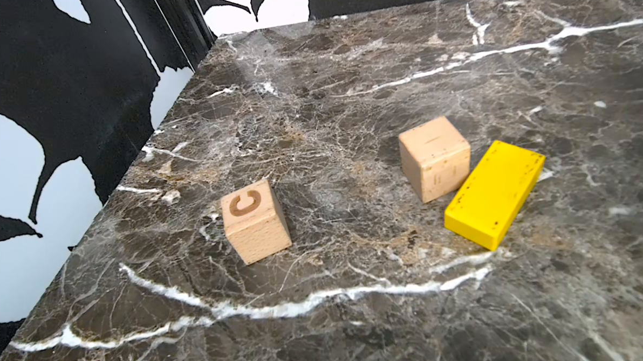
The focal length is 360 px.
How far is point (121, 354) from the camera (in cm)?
19.6
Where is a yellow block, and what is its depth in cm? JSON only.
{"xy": [484, 207], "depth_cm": 18.4}
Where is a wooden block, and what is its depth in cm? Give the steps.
Location: (254, 219)
Opposite edges: (239, 190), (268, 255)
Size in the image = √((268 − 239)² + (255 − 190)²) = 71 px
Actual size ≈ 3.9 cm
Depth = focal length × actual size ÷ size in the image = 360 × 3.9 ÷ 71 = 19.8 cm
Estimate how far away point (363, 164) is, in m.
0.244
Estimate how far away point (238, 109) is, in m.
0.323
